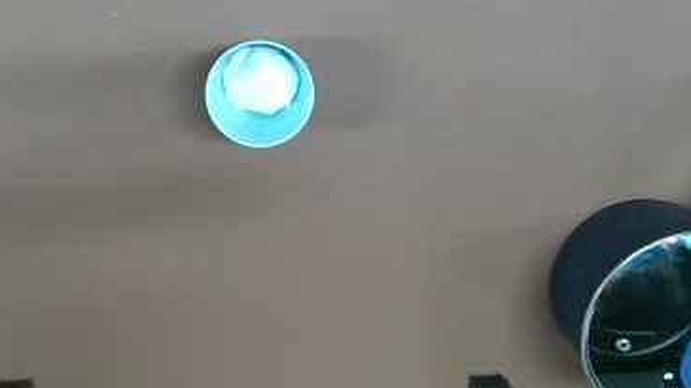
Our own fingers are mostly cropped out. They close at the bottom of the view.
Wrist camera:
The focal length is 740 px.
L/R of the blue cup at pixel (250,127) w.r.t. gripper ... Left.
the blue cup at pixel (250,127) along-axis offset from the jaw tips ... 42.9 cm.
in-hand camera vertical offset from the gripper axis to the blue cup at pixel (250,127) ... Up by 0.4 cm.
